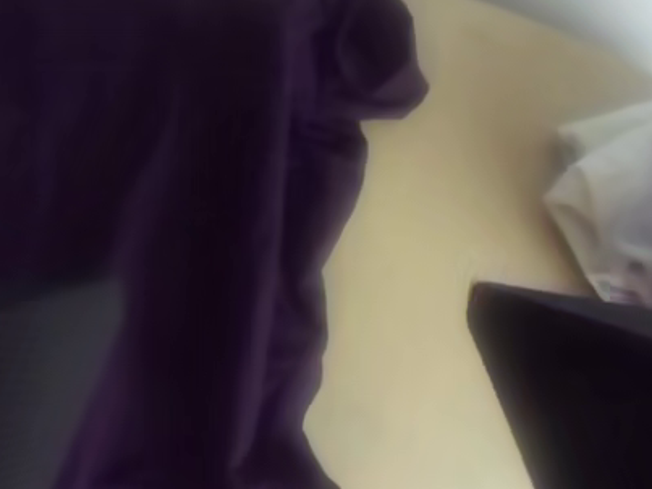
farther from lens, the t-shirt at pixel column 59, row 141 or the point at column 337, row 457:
the t-shirt at pixel column 59, row 141
